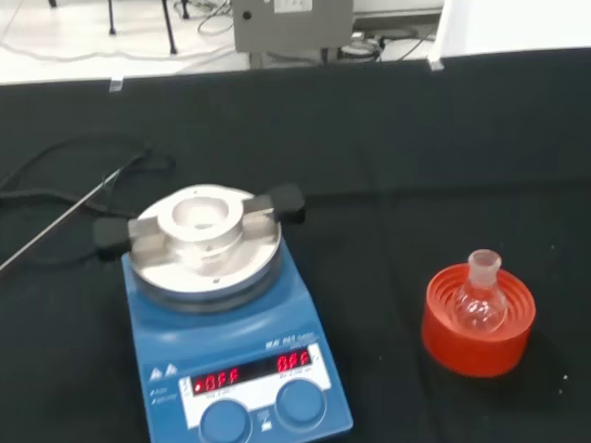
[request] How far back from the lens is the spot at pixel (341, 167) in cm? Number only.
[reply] 84.6
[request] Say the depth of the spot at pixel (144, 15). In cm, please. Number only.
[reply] 298.9
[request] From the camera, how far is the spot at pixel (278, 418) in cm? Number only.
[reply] 53.0
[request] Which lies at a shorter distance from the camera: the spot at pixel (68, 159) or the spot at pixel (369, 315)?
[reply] spot at pixel (369, 315)
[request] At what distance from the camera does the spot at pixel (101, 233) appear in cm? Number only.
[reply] 58.5
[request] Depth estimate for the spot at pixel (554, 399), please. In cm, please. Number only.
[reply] 58.2
